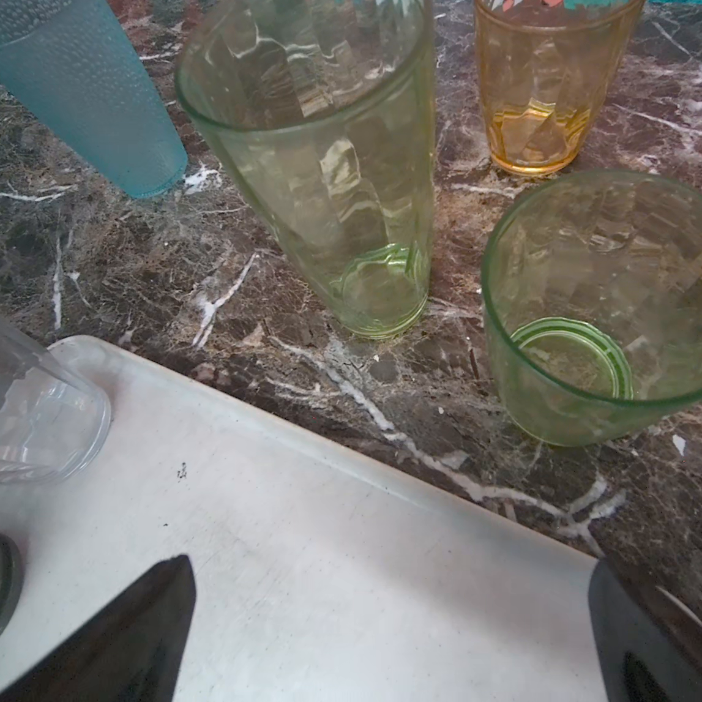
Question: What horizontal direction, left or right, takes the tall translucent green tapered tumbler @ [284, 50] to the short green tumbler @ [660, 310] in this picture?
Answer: right

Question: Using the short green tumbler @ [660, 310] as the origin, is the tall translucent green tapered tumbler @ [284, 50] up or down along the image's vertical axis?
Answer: up

